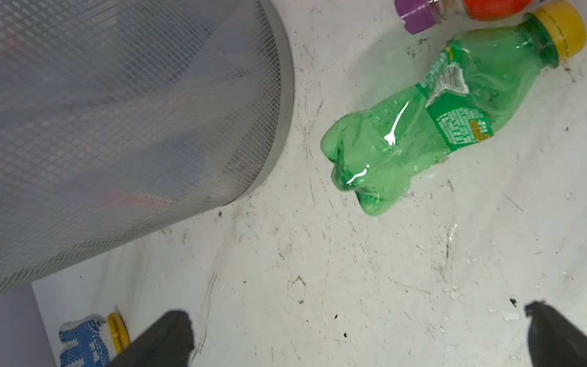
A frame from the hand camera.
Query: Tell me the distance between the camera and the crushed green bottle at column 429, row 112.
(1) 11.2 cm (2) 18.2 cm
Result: (2)
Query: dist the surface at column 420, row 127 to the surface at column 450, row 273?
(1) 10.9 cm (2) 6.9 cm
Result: (1)
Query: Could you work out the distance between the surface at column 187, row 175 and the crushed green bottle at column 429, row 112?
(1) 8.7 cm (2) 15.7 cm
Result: (2)
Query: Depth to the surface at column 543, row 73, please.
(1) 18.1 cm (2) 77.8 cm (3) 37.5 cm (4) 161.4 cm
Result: (1)
